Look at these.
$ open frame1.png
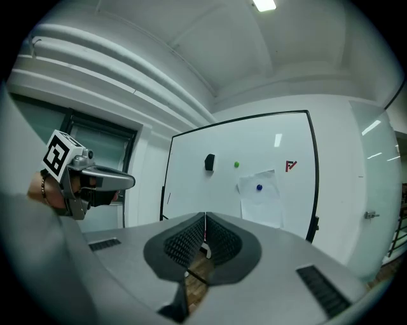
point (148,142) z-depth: 0.992 m.
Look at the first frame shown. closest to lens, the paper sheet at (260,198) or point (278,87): The paper sheet at (260,198).
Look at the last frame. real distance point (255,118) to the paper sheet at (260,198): 0.488 m.
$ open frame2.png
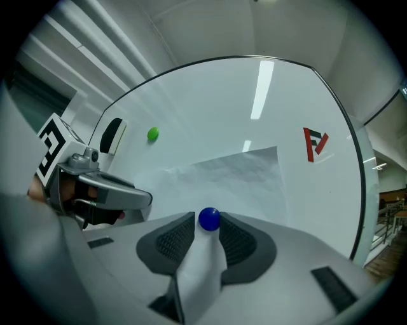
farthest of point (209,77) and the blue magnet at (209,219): Point (209,77).
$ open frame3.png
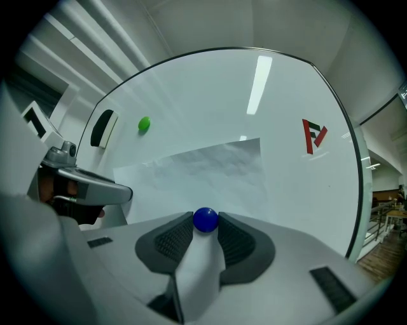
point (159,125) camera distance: 0.155 m.
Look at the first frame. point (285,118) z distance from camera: 0.436 m.
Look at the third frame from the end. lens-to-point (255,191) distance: 0.478 m.
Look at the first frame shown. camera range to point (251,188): 0.492 m.
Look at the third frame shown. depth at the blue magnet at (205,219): 0.108 m.
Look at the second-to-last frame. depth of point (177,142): 0.161 m.
